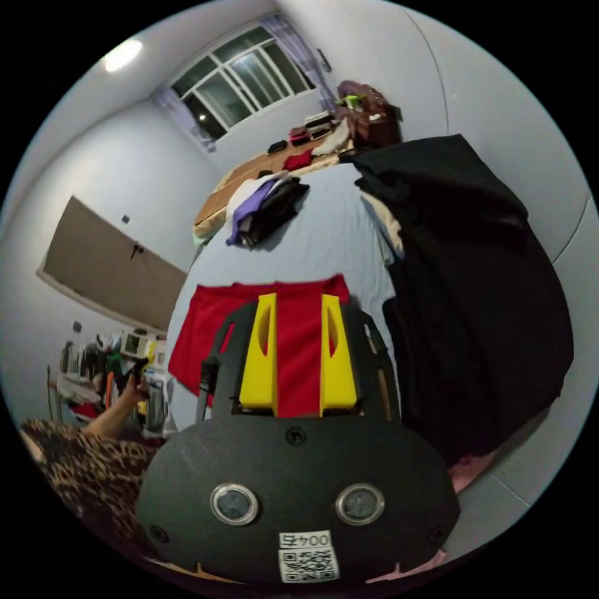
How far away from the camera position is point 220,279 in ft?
1.96

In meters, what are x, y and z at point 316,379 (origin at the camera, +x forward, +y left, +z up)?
(0.316, -0.031, -0.145)

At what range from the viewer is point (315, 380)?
31.7cm

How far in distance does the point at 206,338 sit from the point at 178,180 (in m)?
2.89

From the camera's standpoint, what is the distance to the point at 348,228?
44.1cm

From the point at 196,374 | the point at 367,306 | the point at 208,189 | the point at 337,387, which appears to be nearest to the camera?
the point at 337,387

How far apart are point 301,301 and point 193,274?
1.993ft

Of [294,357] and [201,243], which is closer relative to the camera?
[294,357]

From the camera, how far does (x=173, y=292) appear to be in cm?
163.9

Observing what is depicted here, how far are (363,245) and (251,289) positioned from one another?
32.6 cm

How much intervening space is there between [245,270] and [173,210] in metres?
2.40

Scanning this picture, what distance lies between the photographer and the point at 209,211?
5.343 feet

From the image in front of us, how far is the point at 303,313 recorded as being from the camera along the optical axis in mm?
379

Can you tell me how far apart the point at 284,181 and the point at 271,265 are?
320 mm

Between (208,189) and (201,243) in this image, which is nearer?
(201,243)

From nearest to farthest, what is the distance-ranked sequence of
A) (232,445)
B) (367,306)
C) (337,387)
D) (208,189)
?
(232,445) < (337,387) < (367,306) < (208,189)

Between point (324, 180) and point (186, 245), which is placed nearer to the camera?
point (324, 180)

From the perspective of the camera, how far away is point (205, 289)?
57.4cm

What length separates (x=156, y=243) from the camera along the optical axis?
169.2 cm

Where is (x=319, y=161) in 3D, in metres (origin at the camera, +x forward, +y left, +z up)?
(1.073, -0.147, 1.099)

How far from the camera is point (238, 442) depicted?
4.1cm

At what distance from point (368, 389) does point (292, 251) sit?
0.47 meters

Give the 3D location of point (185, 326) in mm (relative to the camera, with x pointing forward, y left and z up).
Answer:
(560, 431, -82)
